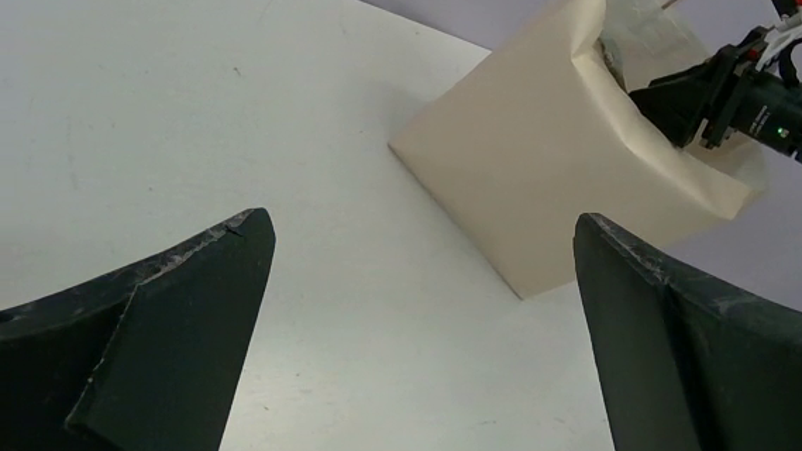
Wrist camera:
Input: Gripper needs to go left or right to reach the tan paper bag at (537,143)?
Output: For the tan paper bag at (537,143), it's right.
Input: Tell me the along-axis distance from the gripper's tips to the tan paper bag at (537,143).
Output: 28.5 cm more.
